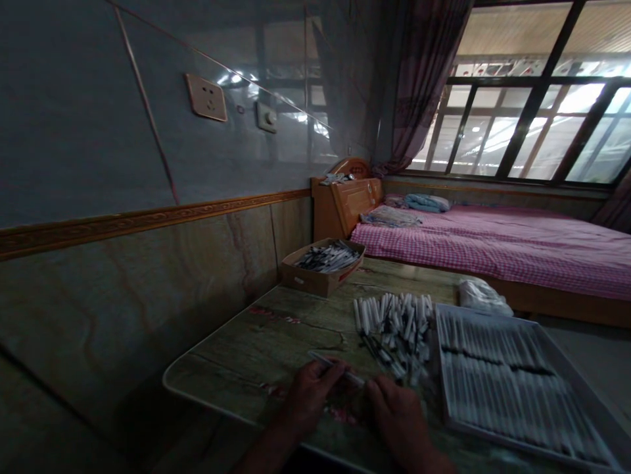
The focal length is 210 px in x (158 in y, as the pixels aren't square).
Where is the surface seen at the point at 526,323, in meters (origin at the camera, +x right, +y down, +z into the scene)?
(0.539, 0.299, 0.437)

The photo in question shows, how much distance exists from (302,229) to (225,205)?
1.661 feet

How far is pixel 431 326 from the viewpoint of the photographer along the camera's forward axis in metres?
0.462

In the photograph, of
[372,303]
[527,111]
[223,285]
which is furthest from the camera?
[527,111]

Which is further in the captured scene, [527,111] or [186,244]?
[527,111]

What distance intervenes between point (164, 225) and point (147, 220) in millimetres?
36

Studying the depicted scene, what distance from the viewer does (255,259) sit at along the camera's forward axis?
32.69 inches

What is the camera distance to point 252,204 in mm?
734

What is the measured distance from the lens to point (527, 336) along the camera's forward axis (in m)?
0.402

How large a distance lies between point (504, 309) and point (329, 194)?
2.927 feet

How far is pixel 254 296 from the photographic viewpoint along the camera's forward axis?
0.857 metres

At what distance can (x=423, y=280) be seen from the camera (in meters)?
0.685

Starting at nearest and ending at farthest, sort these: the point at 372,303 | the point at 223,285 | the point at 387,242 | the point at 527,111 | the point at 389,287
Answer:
the point at 372,303 → the point at 389,287 → the point at 223,285 → the point at 387,242 → the point at 527,111

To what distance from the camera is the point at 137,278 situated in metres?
0.523

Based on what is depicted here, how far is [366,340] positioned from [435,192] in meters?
2.620

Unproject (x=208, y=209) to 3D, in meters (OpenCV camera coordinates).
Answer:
(-0.264, -0.096, 0.601)

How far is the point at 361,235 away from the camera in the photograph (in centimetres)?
105.2

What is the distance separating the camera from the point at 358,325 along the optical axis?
50.1 cm

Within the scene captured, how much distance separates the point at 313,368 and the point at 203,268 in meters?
0.451

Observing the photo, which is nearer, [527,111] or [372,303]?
[372,303]

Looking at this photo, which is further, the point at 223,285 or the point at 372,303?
the point at 223,285

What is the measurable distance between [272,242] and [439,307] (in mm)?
672

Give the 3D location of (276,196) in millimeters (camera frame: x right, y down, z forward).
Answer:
(-140, -206, 841)
